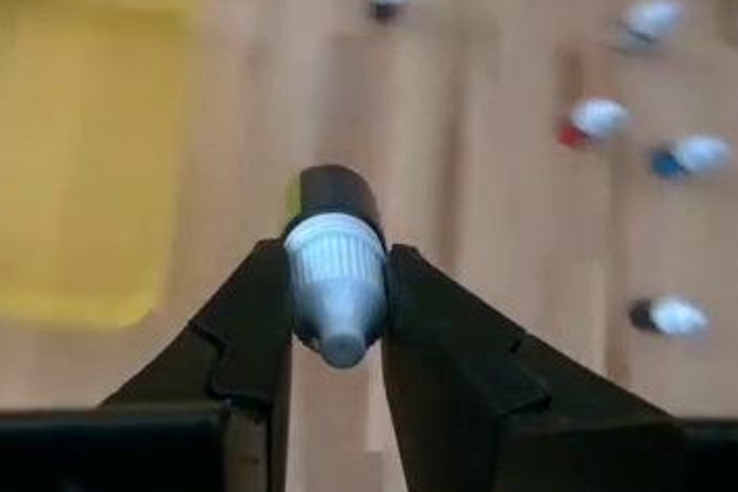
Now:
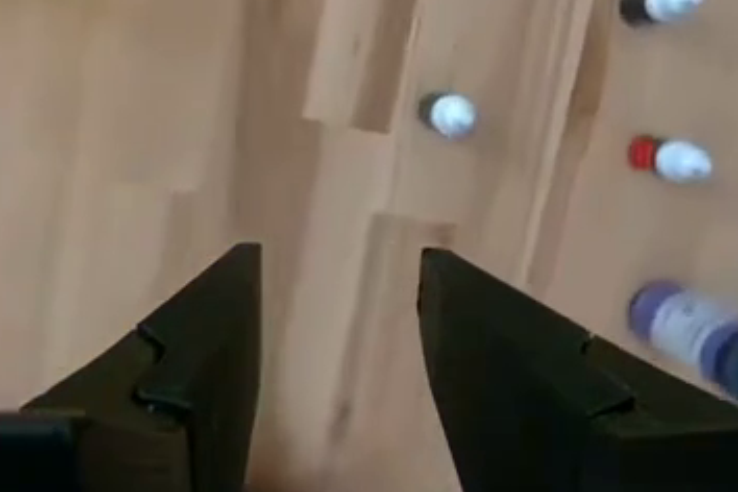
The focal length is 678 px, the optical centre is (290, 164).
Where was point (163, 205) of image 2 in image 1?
out of view
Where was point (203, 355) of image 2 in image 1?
on the gripper
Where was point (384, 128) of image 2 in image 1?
hidden
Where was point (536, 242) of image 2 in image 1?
out of view
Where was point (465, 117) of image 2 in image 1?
hidden
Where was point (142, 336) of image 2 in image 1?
on the gripper
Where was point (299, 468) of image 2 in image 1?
out of view
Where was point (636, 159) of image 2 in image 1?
hidden
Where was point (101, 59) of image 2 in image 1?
hidden
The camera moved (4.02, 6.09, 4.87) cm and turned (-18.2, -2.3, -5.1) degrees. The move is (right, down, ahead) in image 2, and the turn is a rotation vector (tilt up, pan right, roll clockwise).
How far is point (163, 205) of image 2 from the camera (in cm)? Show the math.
In image 1: out of view, so can't triangulate
Estimated depth ≈ 33.3 cm
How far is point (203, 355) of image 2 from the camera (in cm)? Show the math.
In image 1: it moves with the camera, so can't triangulate
Estimated depth ≈ 6.8 cm
